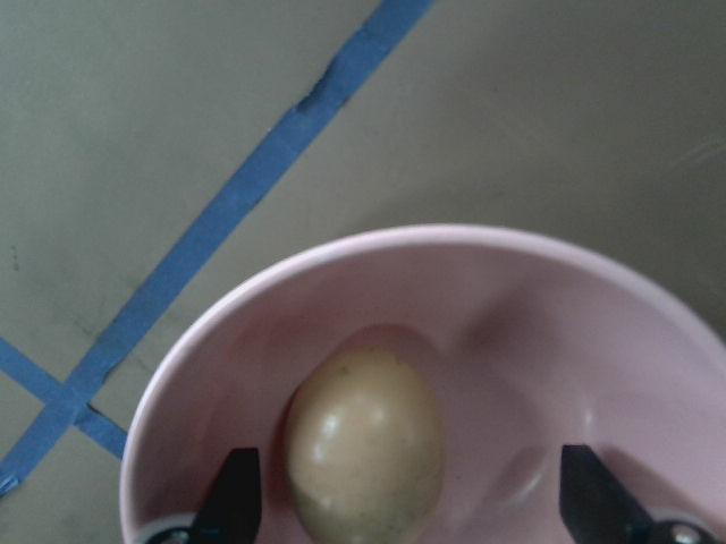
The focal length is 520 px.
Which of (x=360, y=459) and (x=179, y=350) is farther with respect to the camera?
(x=360, y=459)

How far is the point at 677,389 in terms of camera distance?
0.111 m

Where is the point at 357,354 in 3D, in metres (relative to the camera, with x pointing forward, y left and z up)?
(0.142, 0.003, -0.023)

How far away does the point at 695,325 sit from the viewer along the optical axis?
0.097 metres

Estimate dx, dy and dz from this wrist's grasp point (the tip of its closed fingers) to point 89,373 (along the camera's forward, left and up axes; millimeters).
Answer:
(7, 101, 26)

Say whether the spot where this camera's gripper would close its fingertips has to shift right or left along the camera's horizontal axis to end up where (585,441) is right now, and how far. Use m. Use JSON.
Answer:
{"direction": "right", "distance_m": 0.049}

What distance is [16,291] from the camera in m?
0.162

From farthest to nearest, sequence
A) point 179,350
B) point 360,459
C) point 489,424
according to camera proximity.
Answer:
point 489,424 → point 360,459 → point 179,350

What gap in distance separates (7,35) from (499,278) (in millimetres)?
147

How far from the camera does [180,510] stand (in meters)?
0.127

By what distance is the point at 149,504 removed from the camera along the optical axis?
0.383 ft

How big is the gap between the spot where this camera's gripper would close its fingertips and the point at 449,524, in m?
0.023

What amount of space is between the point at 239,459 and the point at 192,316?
46 mm

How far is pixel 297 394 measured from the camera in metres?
0.148

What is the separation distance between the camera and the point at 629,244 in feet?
0.470

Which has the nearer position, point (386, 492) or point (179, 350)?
point (179, 350)

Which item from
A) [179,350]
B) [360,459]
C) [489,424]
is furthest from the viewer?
[489,424]

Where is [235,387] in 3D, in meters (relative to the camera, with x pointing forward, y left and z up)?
(0.137, 0.035, -0.030)

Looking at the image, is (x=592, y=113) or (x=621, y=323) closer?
(x=621, y=323)

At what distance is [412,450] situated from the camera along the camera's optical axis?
0.432 ft

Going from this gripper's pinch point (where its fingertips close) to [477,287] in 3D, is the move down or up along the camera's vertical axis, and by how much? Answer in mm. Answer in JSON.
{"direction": "up", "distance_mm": 54}

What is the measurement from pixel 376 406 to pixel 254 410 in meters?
0.037

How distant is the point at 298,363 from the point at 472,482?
0.213 feet

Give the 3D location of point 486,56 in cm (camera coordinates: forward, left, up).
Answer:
(13.4, -3.0, 5.5)

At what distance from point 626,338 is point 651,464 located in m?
0.037

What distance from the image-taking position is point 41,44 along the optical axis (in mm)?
142
